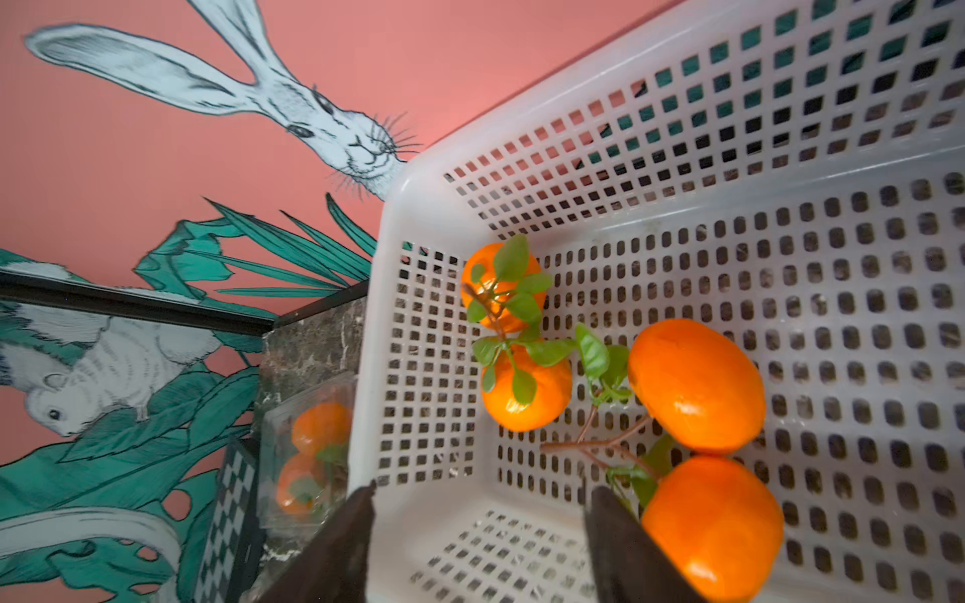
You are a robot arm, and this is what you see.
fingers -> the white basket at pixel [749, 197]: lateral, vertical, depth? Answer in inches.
Right 6.1 in, up 2.2 in and forward 5.5 in
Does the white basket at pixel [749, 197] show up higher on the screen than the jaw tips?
Yes
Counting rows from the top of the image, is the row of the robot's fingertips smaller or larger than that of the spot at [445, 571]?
Smaller
